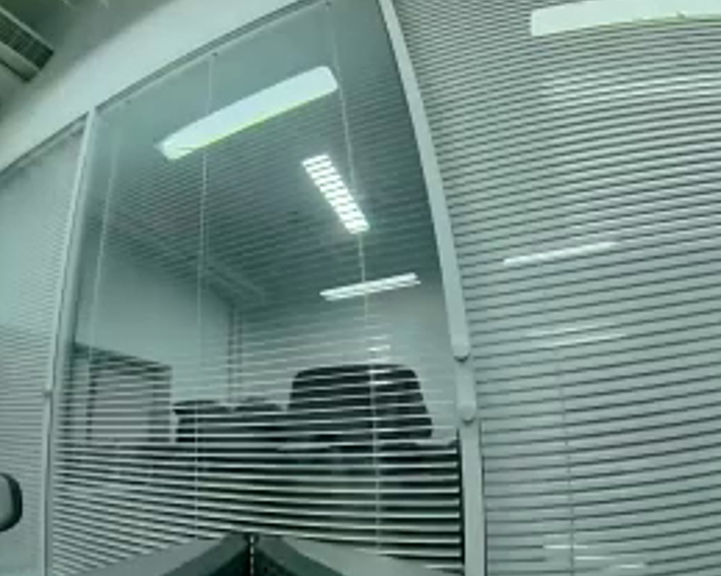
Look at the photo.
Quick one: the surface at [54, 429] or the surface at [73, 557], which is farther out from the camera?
surface at [54, 429]
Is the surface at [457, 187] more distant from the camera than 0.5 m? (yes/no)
Yes.
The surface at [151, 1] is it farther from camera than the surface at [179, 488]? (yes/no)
Yes.
